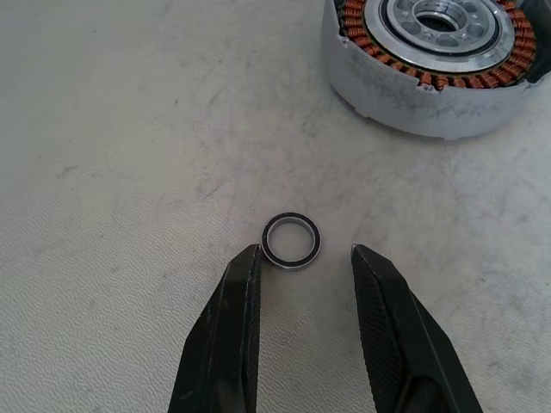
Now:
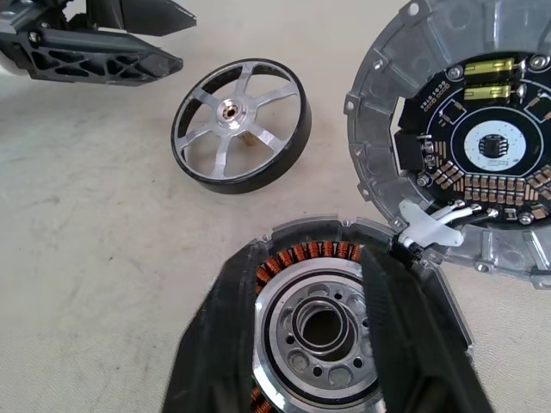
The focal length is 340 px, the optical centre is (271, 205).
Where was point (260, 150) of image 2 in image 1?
out of view
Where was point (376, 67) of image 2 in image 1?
out of view
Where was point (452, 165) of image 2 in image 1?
out of view
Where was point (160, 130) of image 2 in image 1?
out of view
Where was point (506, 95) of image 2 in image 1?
out of view
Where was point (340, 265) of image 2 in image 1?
out of view
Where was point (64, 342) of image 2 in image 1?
[168, 51]
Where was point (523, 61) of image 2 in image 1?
out of view
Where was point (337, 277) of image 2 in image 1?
out of view
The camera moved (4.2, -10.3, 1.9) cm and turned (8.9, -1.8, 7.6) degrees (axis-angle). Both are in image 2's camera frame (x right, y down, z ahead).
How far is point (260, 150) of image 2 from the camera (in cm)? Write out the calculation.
Same point in image 1: out of view, so can't triangulate
Depth ≈ 20.9 cm
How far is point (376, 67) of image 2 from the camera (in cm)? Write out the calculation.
Same point in image 1: out of view, so can't triangulate
Depth ≈ 10.0 cm
